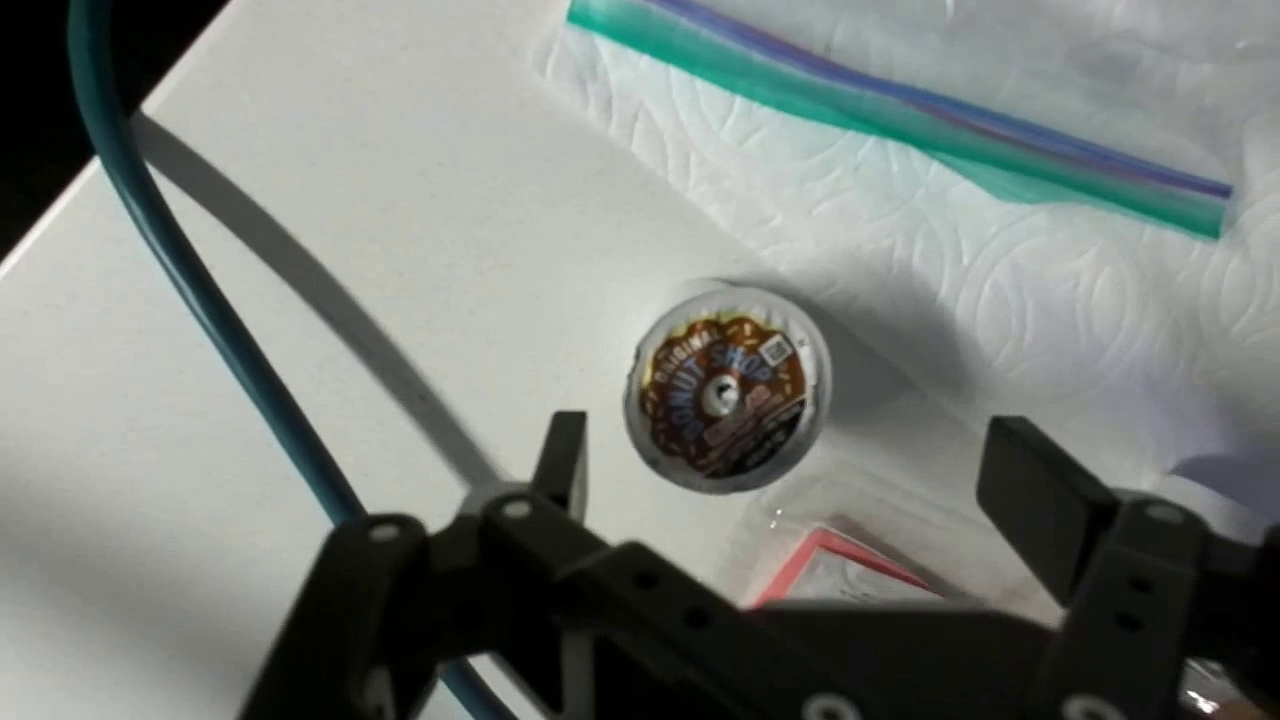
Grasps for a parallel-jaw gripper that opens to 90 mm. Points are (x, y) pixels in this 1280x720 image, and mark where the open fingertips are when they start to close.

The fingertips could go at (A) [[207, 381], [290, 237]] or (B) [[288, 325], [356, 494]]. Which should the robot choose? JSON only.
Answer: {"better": "A", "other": "finger_hits_object"}

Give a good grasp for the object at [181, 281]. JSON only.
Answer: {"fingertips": [[194, 329], [288, 273]]}

